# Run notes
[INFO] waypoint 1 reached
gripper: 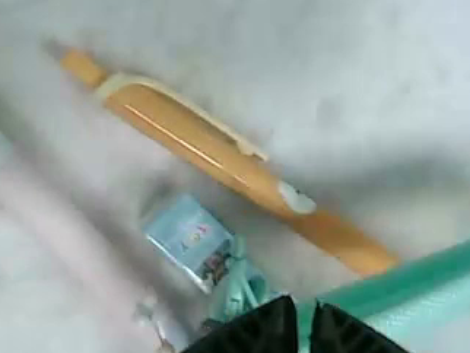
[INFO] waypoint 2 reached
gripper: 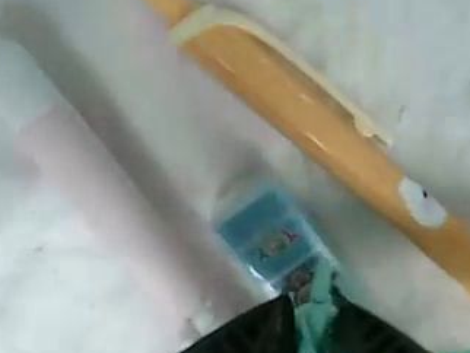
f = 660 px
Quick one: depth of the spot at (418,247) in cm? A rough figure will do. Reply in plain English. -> It's about 16 cm away.
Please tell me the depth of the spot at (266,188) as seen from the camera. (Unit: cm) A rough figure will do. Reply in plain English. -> Close to 14 cm.
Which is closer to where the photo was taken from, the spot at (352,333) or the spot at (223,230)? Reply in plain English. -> The spot at (352,333) is the nearer one.
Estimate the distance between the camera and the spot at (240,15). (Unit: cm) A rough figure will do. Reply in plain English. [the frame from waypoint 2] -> It's roughly 14 cm from the lens.
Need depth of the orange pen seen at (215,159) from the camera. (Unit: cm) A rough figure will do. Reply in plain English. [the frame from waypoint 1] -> That's 19 cm.
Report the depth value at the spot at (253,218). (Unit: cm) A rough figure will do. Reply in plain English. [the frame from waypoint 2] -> About 14 cm.
